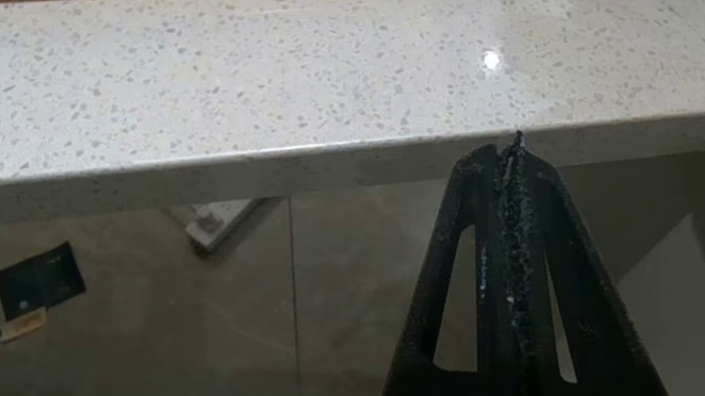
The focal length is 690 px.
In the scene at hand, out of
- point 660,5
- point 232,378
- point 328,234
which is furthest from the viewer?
point 328,234

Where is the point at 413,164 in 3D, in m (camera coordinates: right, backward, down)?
(0.030, -0.324, -0.016)

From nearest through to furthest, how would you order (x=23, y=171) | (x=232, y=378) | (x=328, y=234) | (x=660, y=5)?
(x=23, y=171) → (x=660, y=5) → (x=232, y=378) → (x=328, y=234)

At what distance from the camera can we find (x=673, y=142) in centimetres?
33.1

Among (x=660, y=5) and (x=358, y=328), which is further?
(x=358, y=328)

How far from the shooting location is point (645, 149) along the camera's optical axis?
335 millimetres

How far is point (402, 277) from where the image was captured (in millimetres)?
1128

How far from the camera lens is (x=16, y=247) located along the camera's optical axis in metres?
1.187

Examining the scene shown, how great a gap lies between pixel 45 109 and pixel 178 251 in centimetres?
86.1

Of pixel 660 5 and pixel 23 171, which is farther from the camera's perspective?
pixel 660 5

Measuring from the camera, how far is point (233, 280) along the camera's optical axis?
1134mm

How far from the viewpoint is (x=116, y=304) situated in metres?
1.124

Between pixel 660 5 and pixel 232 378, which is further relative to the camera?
pixel 232 378

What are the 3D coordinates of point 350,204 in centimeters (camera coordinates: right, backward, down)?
(0.1, -120.8, 1.2)

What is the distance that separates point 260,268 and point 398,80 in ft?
2.790

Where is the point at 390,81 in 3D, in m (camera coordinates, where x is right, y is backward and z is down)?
(0.019, -0.326, -0.055)

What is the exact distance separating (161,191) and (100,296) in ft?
2.882

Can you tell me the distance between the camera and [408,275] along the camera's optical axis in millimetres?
1127

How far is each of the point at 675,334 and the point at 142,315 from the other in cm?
85.5

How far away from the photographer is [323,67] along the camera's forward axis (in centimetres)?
33.2

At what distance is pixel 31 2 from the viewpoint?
14.12 inches

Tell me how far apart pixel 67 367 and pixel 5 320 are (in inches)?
5.22

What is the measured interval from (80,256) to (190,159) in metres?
0.942
